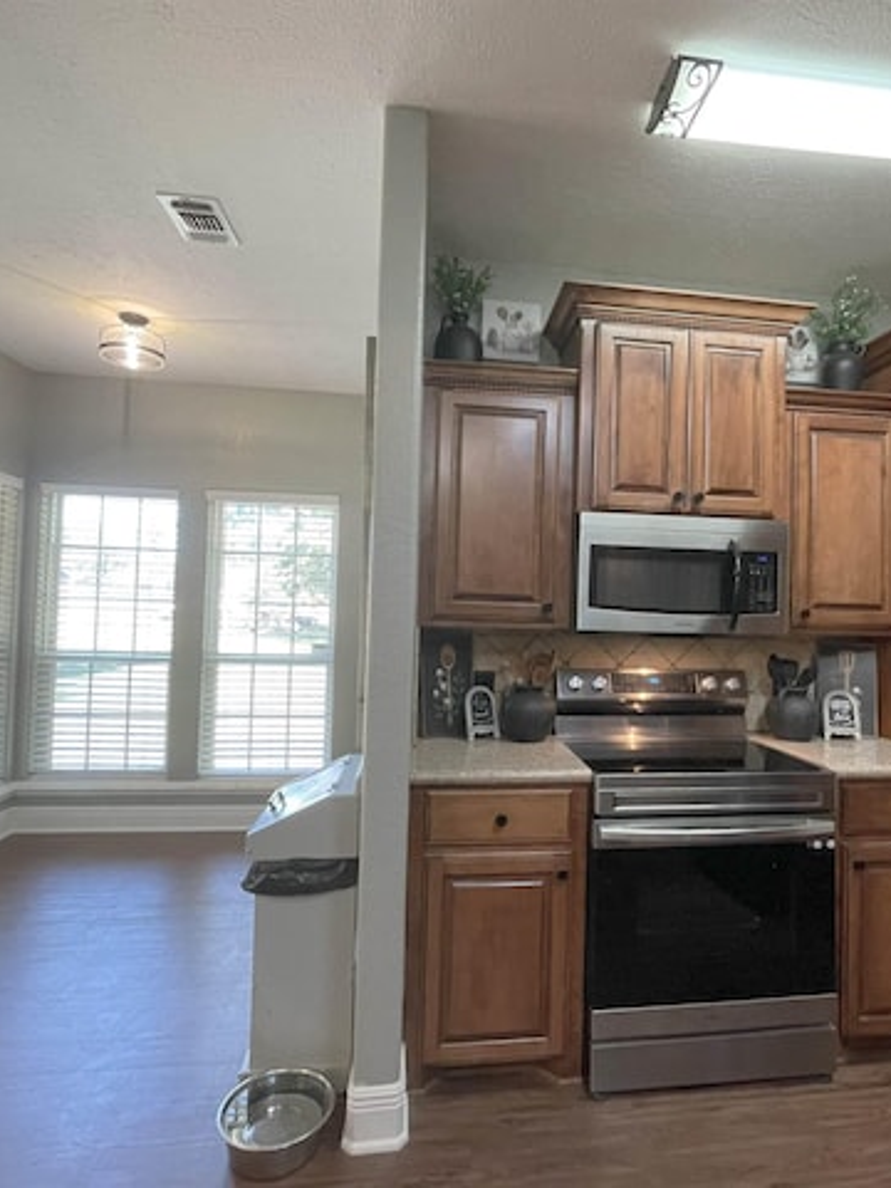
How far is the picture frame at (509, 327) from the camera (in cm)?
264.8
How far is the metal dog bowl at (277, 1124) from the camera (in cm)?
186.8
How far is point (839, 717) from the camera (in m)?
2.737
